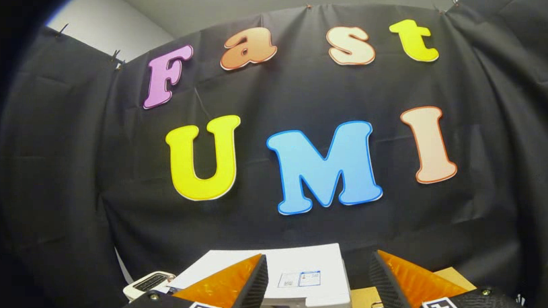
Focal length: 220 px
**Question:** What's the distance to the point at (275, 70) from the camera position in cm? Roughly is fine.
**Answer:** 73

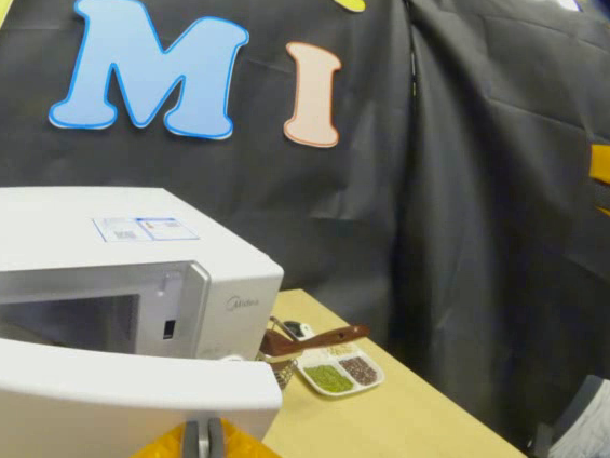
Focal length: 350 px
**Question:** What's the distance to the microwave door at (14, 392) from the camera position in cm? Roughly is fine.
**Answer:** 8

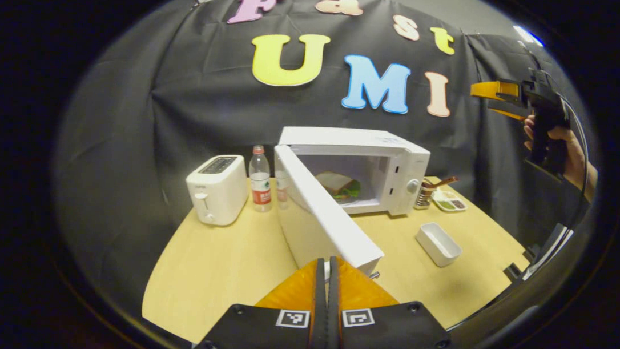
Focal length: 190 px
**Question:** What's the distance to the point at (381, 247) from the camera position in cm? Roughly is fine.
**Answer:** 45

